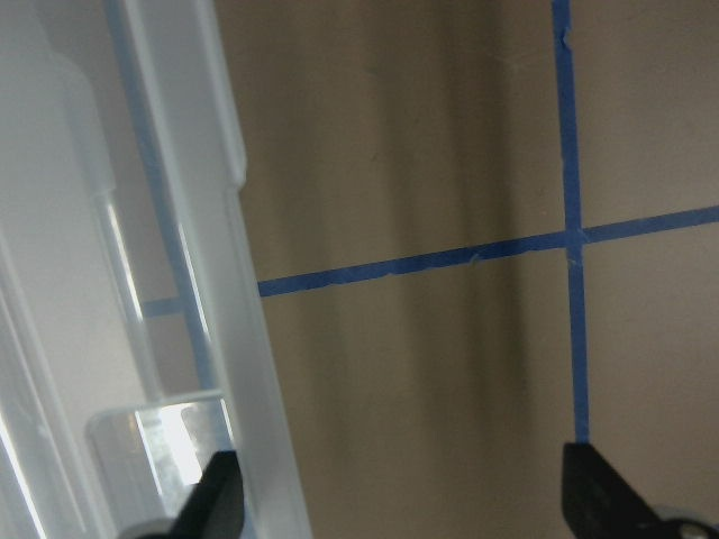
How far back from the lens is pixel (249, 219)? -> Roughly 0.312 metres
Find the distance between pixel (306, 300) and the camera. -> Roughly 0.327 metres
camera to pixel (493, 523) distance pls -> Roughly 0.380 metres
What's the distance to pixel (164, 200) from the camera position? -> Roughly 0.304 metres
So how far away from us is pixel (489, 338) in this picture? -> Roughly 0.340 metres
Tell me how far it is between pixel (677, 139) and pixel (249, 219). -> Roughly 0.260 metres
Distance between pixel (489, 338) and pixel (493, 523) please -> Roughly 0.146 metres
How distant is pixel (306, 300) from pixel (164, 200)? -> Roughly 0.102 metres
